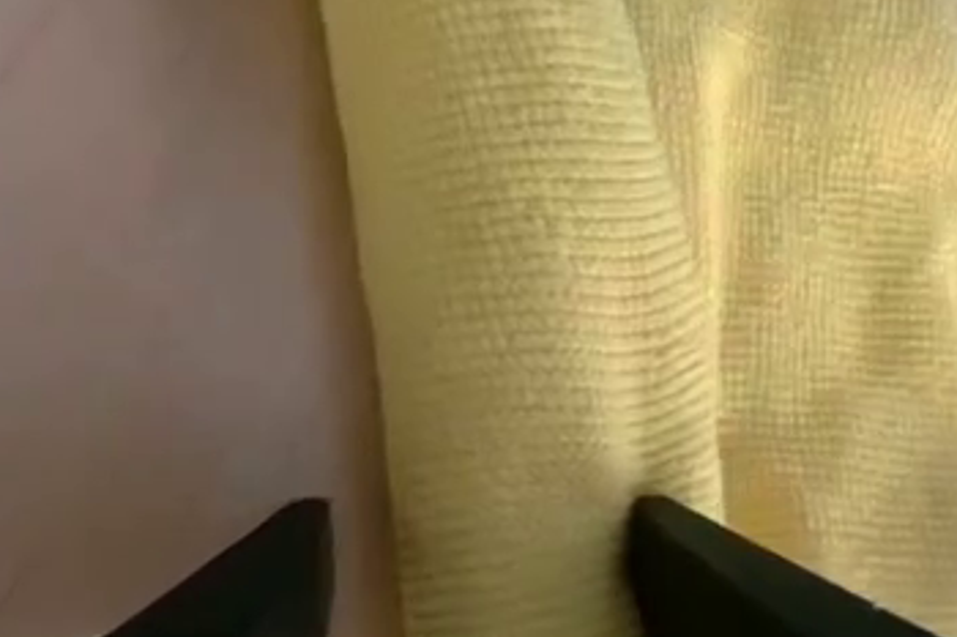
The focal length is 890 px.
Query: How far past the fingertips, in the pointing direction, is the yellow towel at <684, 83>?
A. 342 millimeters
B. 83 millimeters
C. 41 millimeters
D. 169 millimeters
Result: C
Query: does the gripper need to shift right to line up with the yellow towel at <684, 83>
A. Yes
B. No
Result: A
